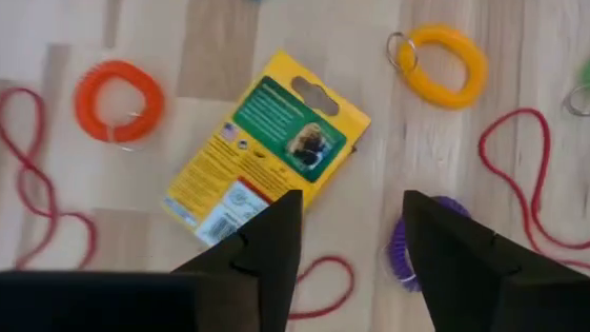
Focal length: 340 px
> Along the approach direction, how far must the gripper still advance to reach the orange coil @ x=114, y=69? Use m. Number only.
0.120
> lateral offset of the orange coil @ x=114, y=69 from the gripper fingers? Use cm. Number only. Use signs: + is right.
-14.1
